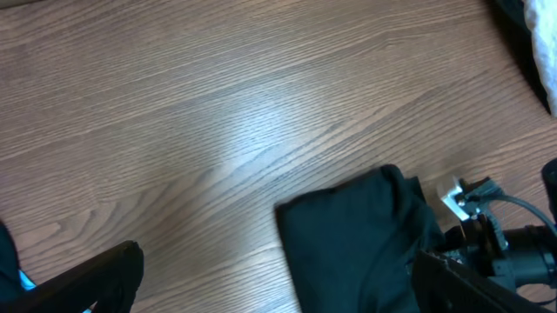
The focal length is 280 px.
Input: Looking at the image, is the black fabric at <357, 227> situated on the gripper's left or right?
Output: Right
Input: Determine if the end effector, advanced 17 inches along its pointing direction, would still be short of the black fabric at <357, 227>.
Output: Nope
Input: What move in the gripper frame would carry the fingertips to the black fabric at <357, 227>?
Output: Right by 4.2 inches, down by 7.4 inches and forward by 9.4 inches
